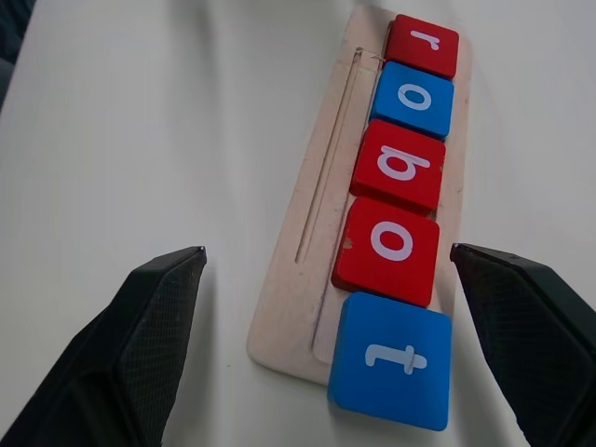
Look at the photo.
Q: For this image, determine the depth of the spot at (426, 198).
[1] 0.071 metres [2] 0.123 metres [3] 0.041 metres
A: [2] 0.123 metres
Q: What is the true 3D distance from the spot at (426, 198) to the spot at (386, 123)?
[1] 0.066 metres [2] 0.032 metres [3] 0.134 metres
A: [2] 0.032 metres
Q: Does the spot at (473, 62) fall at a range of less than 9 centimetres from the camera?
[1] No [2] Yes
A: [1] No
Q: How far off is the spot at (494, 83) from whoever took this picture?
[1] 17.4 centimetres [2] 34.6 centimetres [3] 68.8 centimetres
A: [1] 17.4 centimetres
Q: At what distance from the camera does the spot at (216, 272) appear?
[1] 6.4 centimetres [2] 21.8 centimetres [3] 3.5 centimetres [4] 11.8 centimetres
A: [4] 11.8 centimetres
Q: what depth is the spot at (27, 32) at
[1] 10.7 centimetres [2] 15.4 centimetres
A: [2] 15.4 centimetres
